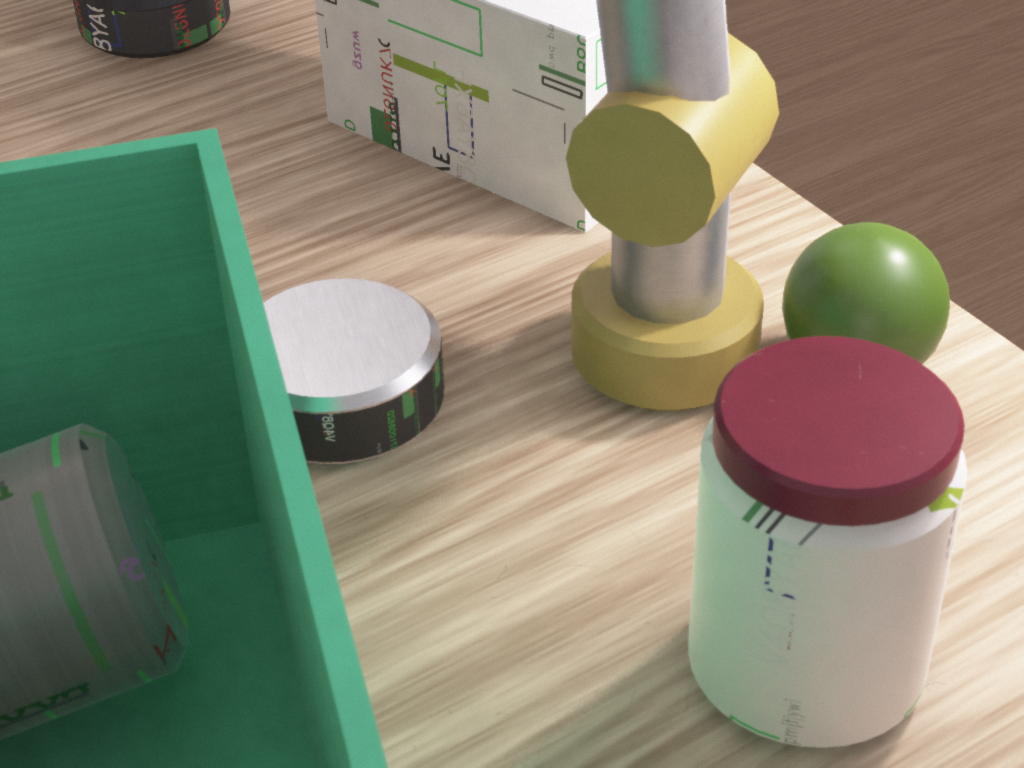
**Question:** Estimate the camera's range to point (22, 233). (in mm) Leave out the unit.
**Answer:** 534

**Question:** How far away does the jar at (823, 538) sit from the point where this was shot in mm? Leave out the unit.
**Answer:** 489

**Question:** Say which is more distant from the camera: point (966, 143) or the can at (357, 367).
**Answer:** point (966, 143)

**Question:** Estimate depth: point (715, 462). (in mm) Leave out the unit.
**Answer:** 514

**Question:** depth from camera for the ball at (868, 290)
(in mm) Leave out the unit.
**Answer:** 650

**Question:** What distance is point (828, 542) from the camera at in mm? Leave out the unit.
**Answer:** 489

